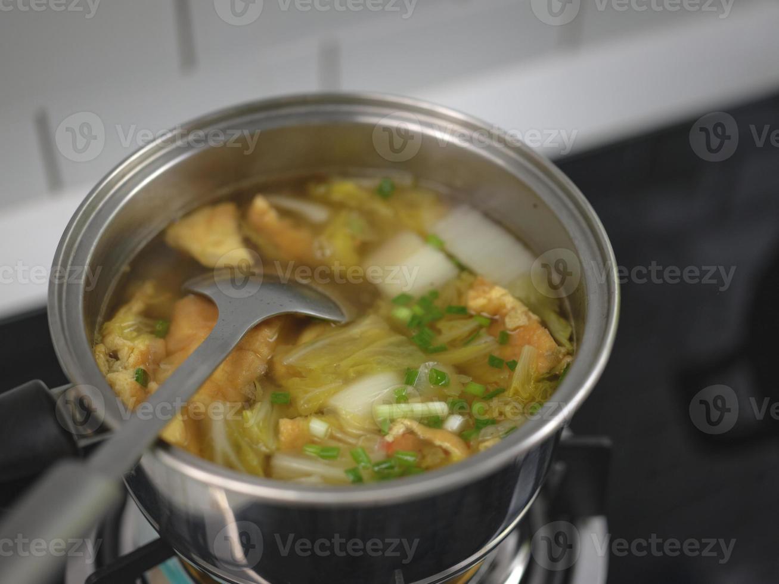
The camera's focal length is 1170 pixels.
how wide the chopped green onion located at x=409, y=409 is? 0.2 inches.
Guess the length of the chopped green onion located at x=409, y=409. 1.1 inches.
